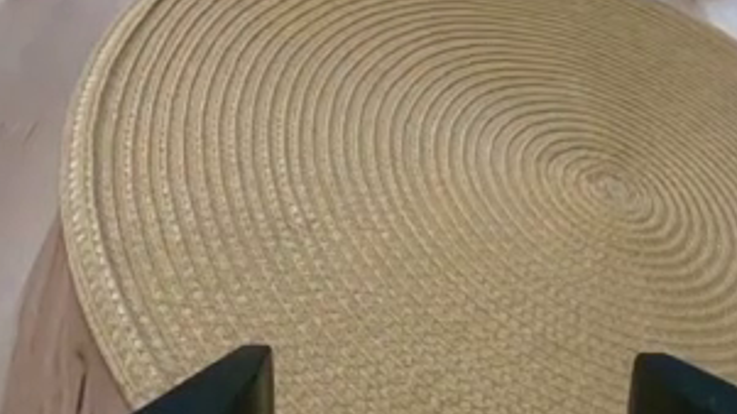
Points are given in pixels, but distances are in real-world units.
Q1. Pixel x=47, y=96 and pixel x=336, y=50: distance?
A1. about 10.6 cm

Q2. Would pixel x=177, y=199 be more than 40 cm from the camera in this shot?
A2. no

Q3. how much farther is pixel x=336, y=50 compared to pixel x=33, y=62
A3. about 4.6 cm

